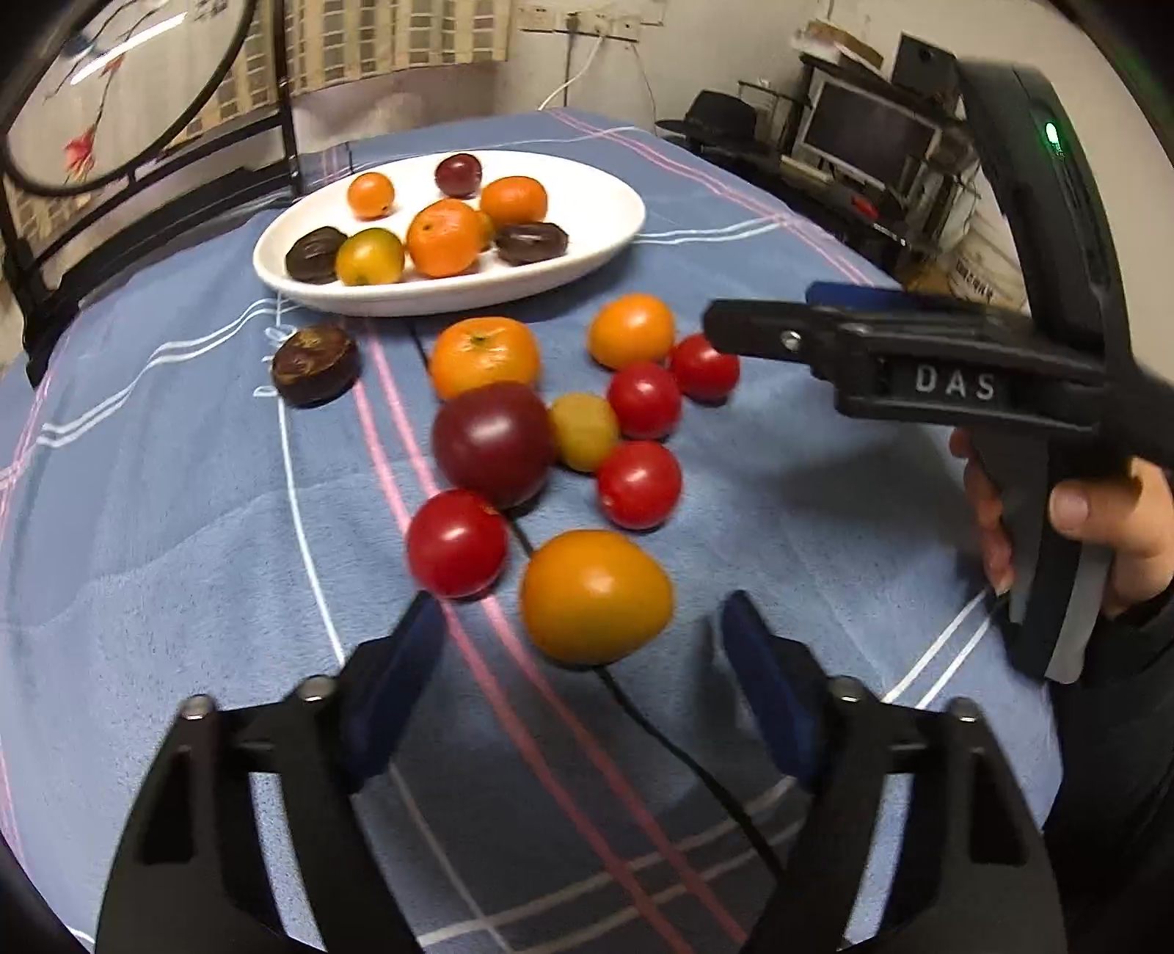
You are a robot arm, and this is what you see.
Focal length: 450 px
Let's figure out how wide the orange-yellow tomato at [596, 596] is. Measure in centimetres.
3.7 cm

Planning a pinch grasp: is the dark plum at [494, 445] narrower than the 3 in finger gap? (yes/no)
yes

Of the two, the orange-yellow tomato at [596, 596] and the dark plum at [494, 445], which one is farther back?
the dark plum

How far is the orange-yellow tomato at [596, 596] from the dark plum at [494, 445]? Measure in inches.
2.2 in

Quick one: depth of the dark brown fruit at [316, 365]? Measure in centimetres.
16.1 cm

